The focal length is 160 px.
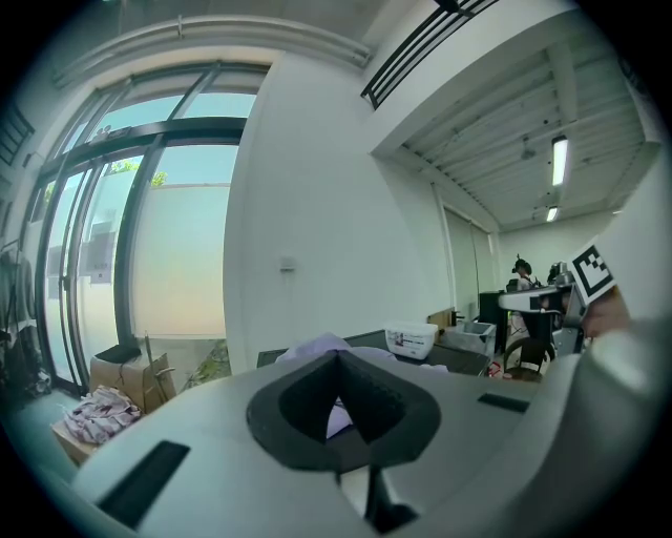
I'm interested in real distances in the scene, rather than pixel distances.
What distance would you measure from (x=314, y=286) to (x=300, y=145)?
1124mm

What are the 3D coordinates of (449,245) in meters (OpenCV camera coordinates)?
(1.549, -0.355, 1.829)

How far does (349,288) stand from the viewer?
1.121 meters

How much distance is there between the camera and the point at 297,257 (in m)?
0.983

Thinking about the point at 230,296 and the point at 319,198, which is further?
the point at 319,198

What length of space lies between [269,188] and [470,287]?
11.358ft

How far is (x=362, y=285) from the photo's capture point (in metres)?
1.175

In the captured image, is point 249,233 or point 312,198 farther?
point 312,198

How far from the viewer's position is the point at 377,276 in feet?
4.076

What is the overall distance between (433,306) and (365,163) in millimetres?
1647

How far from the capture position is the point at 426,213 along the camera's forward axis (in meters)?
1.696

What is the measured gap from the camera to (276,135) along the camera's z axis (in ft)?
3.232

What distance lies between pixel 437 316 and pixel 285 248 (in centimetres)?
169.6

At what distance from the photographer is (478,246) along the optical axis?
9.361 feet

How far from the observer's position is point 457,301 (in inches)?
83.38

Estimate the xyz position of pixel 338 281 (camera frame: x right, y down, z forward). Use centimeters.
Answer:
(3.1, 6.4, 109.0)

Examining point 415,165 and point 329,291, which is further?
point 415,165

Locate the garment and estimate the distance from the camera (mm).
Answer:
(316, 347), 369 mm
